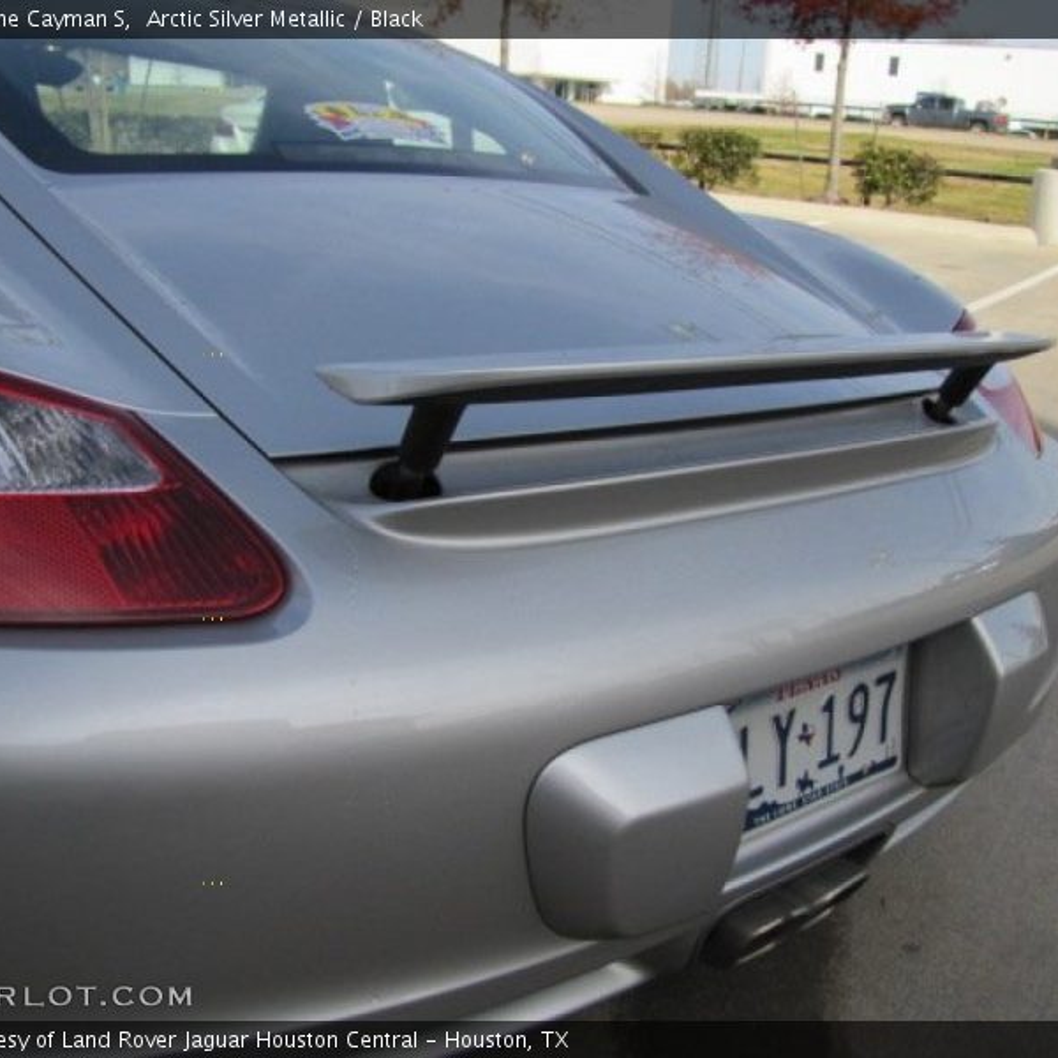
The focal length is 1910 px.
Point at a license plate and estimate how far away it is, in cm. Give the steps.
Location: (822, 736)
Endpoints: (746, 804), (907, 667)
Size in the image = √((907 - 746)² + (804 - 667)²) = 211 px
Actual size ≈ 25.5 cm
Distance = focal length · actual size / size in the image = 1910 · 25.5 / 211 = 230.8 cm
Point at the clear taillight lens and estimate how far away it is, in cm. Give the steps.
Location: (1005, 395)
Endpoints: (961, 314), (1039, 454)
Size in the image = √((1039 - 961)² + (454 - 314)²) = 160 px
Actual size ≈ 24.2 cm
Distance = focal length · actual size / size in the image = 1910 · 24.2 / 160 = 288.9 cm
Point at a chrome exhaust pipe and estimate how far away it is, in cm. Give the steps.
Location: (782, 912)
Endpoints: (704, 958), (863, 866)
Size in the image = √((863 - 704)² + (958 - 866)²) = 184 px
Actual size ≈ 22.3 cm
Distance = focal length · actual size / size in the image = 1910 · 22.3 / 184 = 231.5 cm
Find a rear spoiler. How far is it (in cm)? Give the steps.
Location: (646, 374)
Endpoints: (328, 385), (1053, 342)
Size in the image = √((1053 - 328)² + (385 - 342)²) = 726 px
Actual size ≈ 77.5 cm
Distance = focal length · actual size / size in the image = 1910 · 77.5 / 726 = 203.9 cm
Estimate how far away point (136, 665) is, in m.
1.88
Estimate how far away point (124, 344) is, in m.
2.05
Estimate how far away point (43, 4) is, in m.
2.68
